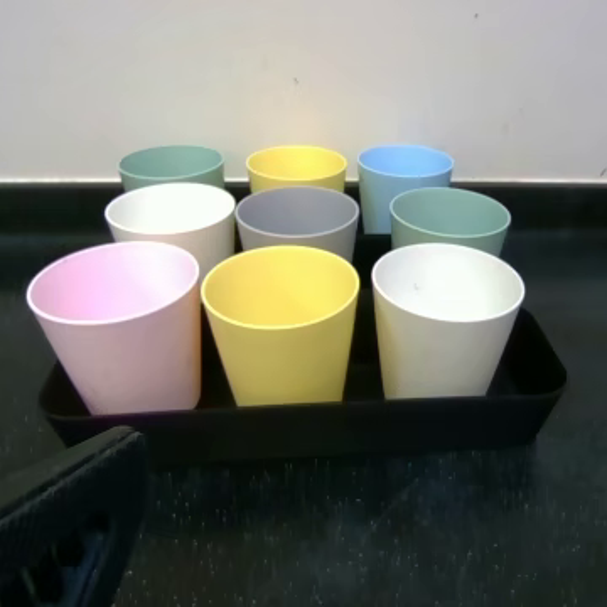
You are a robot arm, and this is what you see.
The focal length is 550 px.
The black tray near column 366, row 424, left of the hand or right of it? left
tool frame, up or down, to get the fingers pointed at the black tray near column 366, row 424 down
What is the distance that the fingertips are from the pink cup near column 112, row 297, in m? approx. 0.238 meters
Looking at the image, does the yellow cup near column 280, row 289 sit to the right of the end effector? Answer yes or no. no
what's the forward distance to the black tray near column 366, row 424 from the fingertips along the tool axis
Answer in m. approx. 0.141 meters
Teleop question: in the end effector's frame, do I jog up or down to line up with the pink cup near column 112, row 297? down
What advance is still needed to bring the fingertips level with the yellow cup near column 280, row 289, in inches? approx. 7.7 inches
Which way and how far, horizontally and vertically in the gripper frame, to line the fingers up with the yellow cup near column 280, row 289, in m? left 0.066 meters; down 0.051 meters
